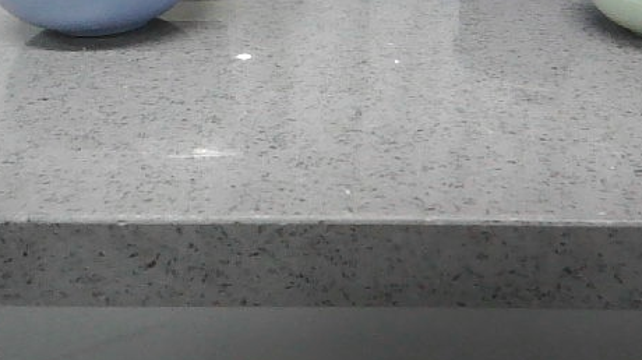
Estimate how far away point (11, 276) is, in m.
0.252
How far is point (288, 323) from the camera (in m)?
0.286
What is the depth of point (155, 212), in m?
0.245
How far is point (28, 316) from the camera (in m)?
0.283
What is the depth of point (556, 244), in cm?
24.7
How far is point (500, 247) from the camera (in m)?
0.247
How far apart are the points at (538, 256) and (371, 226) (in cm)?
6.1
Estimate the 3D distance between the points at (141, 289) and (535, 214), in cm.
14.7
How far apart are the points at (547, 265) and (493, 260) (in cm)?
2.0
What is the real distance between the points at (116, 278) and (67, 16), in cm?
19.2
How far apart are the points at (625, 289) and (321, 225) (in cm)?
11.5
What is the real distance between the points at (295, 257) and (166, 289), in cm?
5.1
